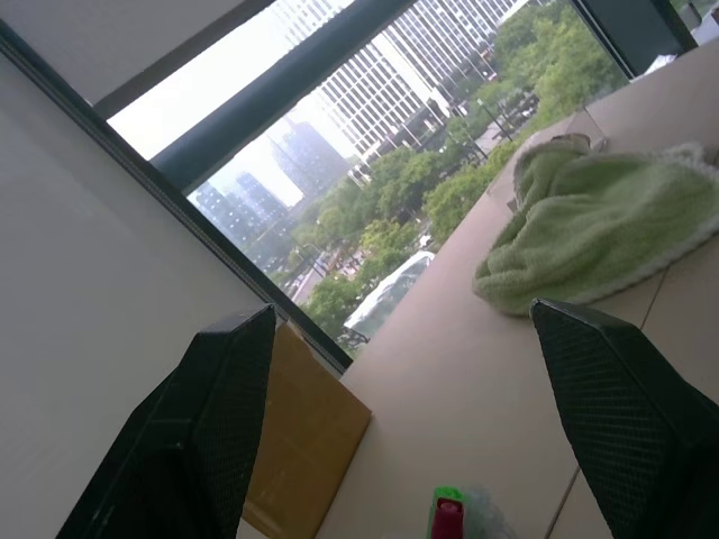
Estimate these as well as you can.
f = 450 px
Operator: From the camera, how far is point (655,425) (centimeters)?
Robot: 6.2 cm
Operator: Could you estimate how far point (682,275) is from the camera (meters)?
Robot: 0.310 m
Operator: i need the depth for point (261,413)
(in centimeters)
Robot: 8.8 cm
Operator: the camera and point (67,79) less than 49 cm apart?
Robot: Nope
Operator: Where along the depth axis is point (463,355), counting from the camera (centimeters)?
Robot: 47.2 cm
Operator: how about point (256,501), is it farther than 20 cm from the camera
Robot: Yep
